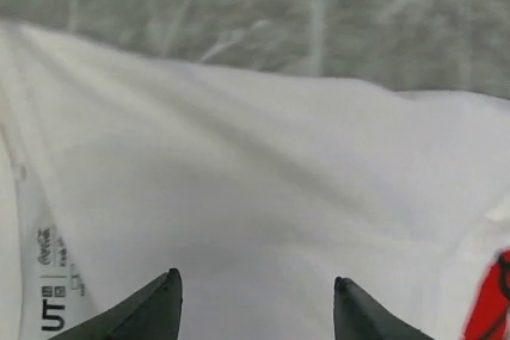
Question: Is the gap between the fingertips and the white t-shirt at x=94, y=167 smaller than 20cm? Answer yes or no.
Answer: yes

